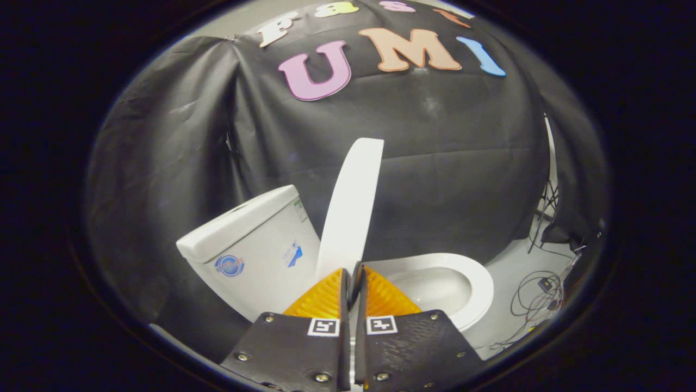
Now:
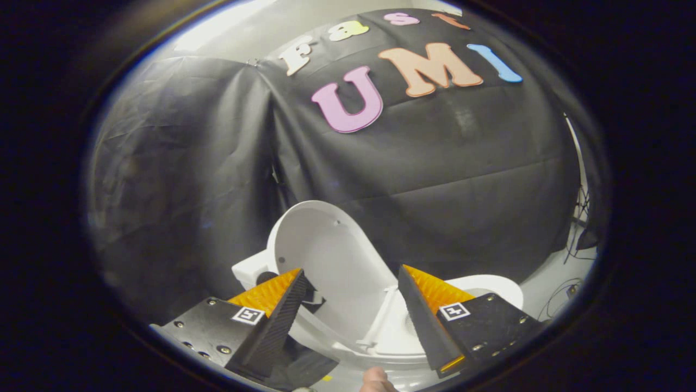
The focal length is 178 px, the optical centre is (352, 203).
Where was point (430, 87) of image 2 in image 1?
[404, 65]
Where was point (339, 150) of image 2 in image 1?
[297, 118]
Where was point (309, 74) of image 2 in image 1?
[282, 45]
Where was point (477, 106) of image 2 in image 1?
[450, 88]
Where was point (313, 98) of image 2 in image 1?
[280, 67]
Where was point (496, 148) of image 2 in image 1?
[462, 129]
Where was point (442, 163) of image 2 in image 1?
[404, 136]
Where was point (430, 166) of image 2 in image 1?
[391, 138]
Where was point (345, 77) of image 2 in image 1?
[317, 49]
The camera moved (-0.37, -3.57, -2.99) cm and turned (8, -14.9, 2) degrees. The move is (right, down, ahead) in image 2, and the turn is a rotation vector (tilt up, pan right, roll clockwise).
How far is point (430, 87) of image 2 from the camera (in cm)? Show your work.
In image 1: (404, 65)
Lens distortion: too large to triangulate
Depth ≈ 49.1 cm
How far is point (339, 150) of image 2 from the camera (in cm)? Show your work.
In image 1: (297, 118)
Lens distortion: too large to triangulate
Depth ≈ 73.7 cm
